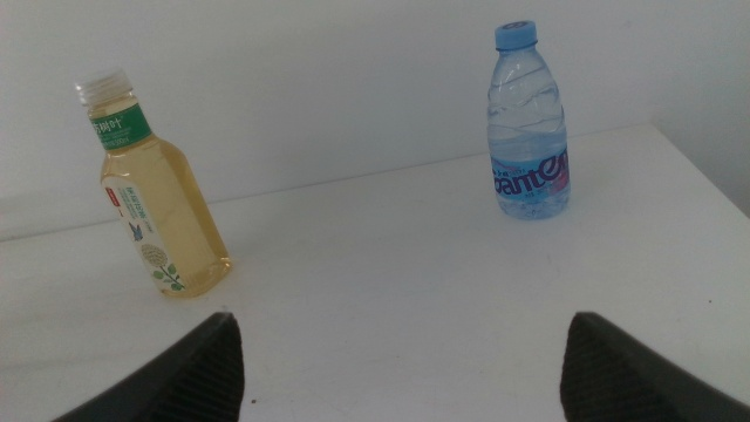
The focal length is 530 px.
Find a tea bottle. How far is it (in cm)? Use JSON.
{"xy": [158, 201], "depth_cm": 44.5}
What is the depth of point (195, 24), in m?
0.567
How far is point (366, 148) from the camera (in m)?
0.622
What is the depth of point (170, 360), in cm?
9.4
